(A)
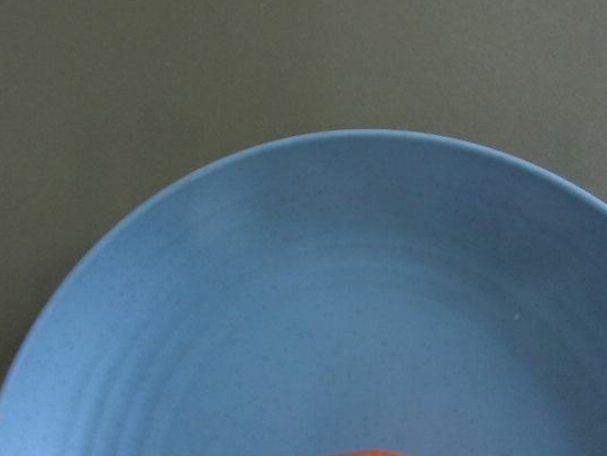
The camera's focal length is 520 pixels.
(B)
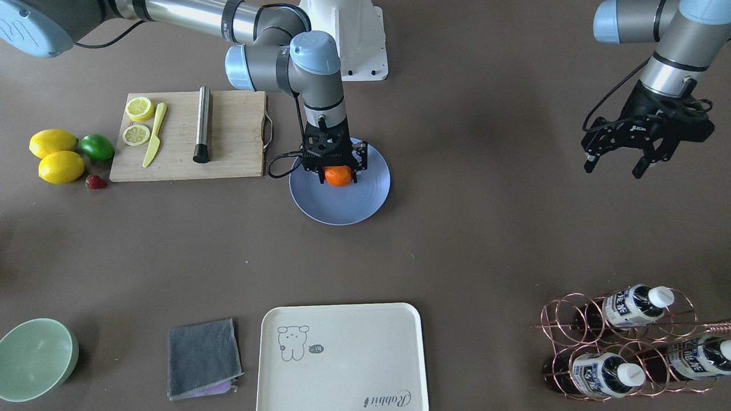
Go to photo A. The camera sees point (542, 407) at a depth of sixteen centimetres.
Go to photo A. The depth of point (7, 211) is twenty-one centimetres.
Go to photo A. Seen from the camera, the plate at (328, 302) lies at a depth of eighteen centimetres.
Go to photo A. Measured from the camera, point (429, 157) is sixteen centimetres away.
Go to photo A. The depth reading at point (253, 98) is twenty centimetres.
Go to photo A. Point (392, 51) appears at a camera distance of twenty centimetres.
